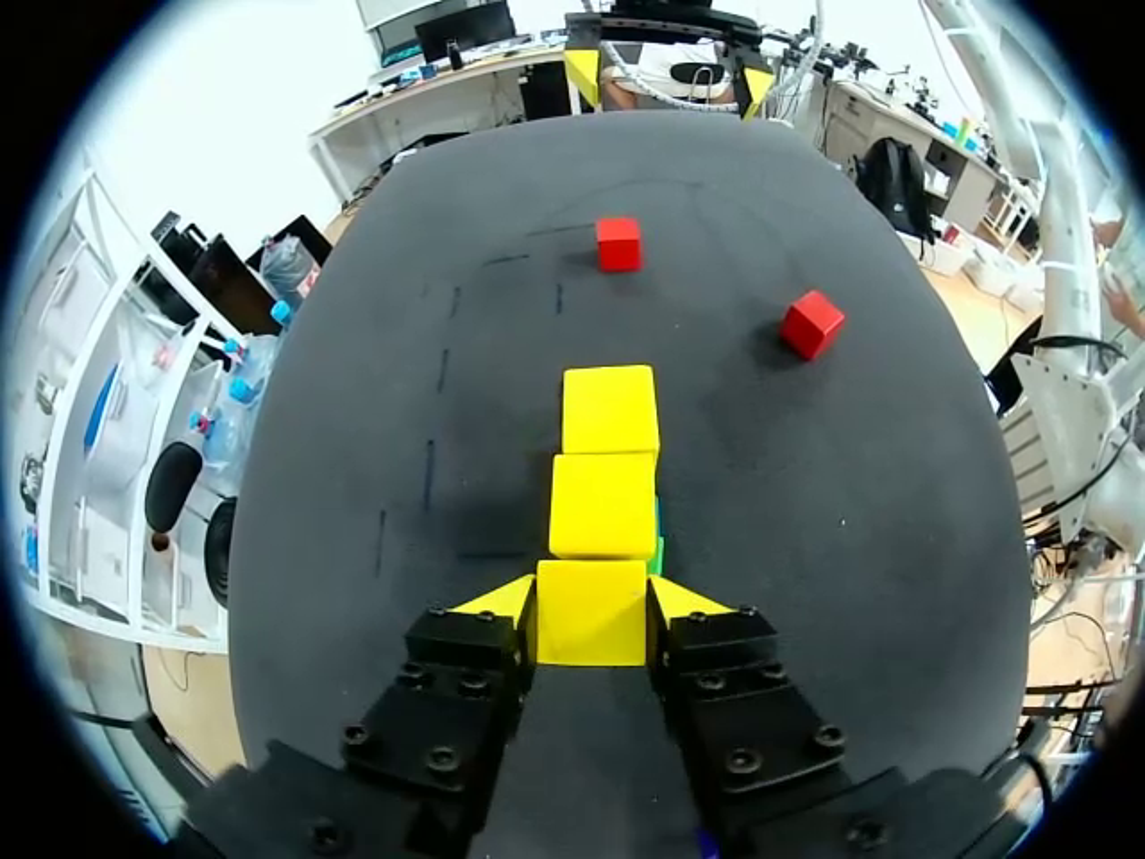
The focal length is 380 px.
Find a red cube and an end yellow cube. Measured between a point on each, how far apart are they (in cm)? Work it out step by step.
Red cube: at (813, 323), depth ≈ 19.9 cm
End yellow cube: at (610, 401), depth ≈ 12.2 cm
Offset in the image plane ≈ 14.6 cm
Depth offset = 19.9 - 12.2 = 7.7 cm
Straight-line distance = sqrt(offset in the image plane^2 + depth offset^2) = sqrt(14.6^2 + 7.7^2) = 16.5 cm
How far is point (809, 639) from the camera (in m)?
0.156
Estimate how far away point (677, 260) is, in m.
0.270
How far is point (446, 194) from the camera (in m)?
0.360
